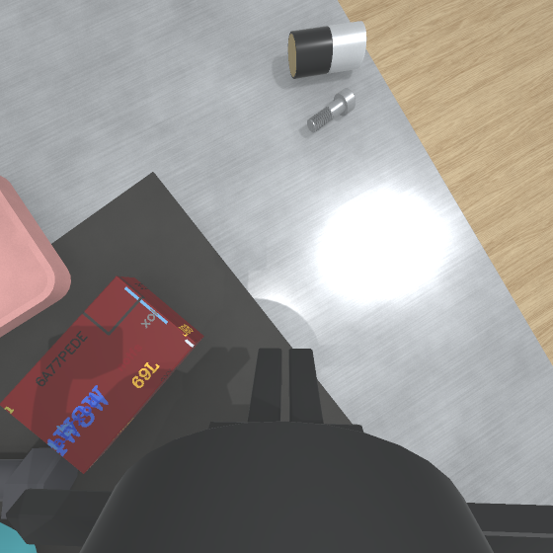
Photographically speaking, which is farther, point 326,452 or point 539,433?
point 539,433

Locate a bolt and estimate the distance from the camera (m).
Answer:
[333, 110], 0.180 m

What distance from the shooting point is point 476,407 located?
0.189m

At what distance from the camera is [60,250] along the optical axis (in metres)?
0.173

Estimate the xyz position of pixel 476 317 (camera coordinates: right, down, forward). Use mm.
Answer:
(153, 31, 192)

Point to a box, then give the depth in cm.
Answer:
(102, 371), 14.8 cm

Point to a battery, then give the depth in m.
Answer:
(326, 49), 0.171 m

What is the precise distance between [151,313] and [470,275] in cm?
23.0

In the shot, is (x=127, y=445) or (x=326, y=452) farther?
(x=127, y=445)

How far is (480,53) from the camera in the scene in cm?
95.9

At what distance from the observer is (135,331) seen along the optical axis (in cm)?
15.0

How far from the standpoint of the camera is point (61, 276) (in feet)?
0.540

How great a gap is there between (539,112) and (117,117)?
4.795 ft

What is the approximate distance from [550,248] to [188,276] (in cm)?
132.8

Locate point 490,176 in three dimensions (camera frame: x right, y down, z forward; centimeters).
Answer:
(79.7, -37.4, 93.7)

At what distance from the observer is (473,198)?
928mm

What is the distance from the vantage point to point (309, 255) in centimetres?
18.6

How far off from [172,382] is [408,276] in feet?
0.615

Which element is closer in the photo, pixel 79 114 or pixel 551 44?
pixel 79 114

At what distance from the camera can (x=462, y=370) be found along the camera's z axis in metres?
0.189
